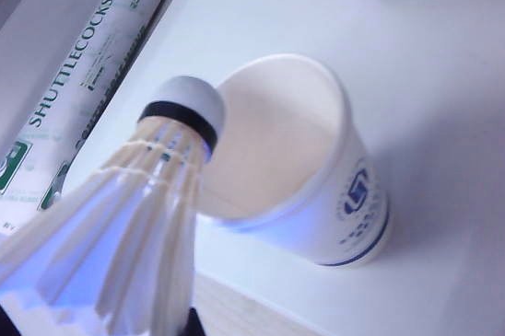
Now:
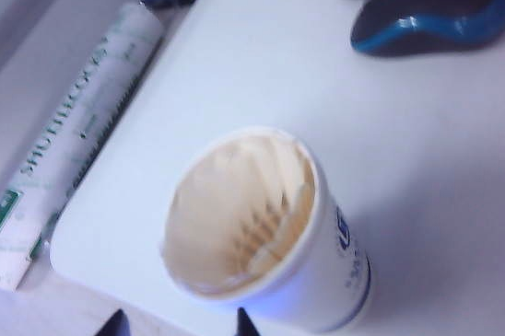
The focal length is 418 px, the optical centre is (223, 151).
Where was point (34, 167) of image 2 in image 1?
[42, 118]
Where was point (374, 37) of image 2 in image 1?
out of view
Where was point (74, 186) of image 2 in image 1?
[83, 137]
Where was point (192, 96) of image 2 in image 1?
[202, 42]
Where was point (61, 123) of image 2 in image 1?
[68, 75]
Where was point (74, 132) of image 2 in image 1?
[82, 83]
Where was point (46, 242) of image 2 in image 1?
[57, 192]
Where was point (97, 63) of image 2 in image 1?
[103, 13]
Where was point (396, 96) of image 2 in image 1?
[420, 33]
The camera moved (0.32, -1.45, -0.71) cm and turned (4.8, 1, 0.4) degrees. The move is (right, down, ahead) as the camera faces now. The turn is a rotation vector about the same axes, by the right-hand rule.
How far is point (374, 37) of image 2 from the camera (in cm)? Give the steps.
Same point in image 1: out of view, so can't triangulate
Estimated depth ≈ 27.0 cm
